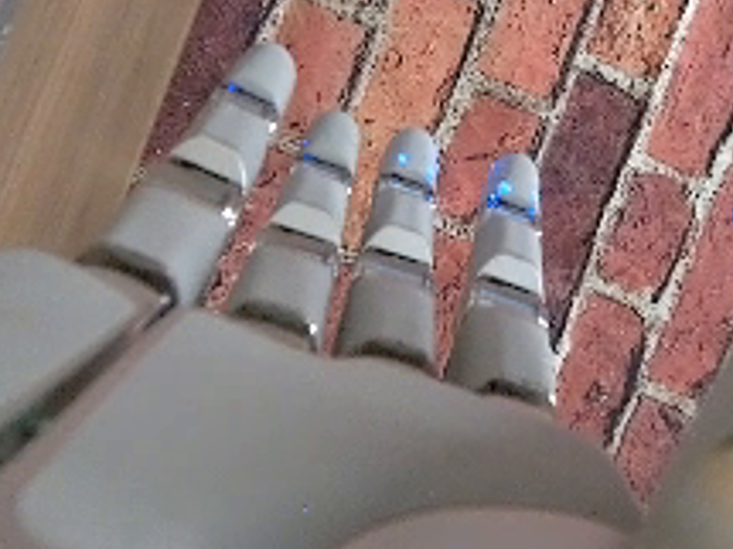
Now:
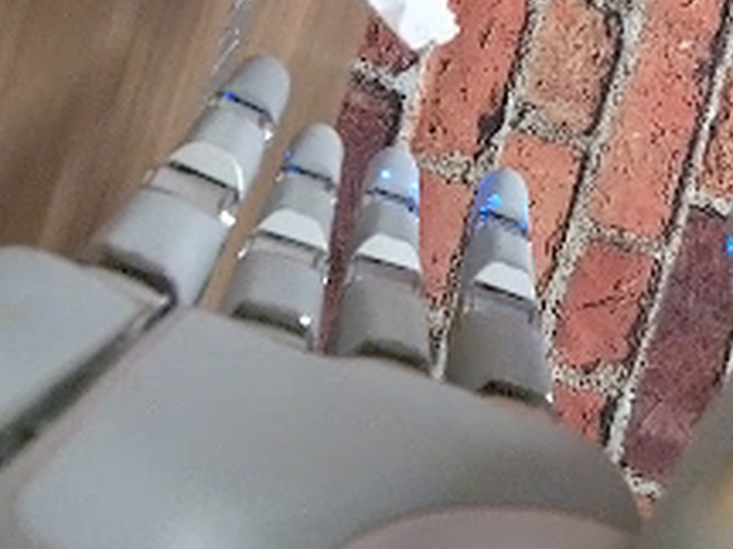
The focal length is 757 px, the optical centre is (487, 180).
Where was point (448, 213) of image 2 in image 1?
[337, 45]
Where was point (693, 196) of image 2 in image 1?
[583, 60]
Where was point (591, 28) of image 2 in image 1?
out of view
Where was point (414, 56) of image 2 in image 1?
out of view
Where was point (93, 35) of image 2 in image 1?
out of view
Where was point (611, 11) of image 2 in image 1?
out of view
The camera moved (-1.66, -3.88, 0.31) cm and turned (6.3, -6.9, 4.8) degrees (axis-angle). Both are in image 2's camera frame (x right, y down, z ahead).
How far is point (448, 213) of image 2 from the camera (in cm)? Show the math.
Match in image 1: (337, 45)
Lens distortion: small, but non-square pixels can throw off triangulation
Depth by eye ≈ 53.4 cm
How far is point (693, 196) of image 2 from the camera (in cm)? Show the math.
Match in image 1: (583, 60)
Lens distortion: small, but non-square pixels can throw off triangulation
Depth by eye ≈ 54.0 cm
